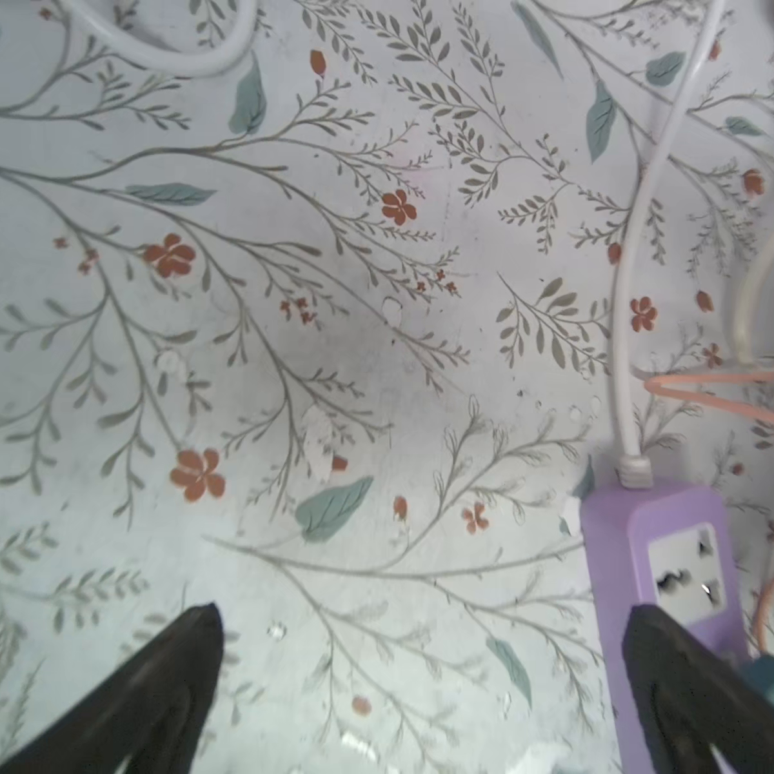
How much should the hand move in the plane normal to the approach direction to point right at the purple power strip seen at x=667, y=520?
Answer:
9.2 centimetres right; 3.3 centimetres down
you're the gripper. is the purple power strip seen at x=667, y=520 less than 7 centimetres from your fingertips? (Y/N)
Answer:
N
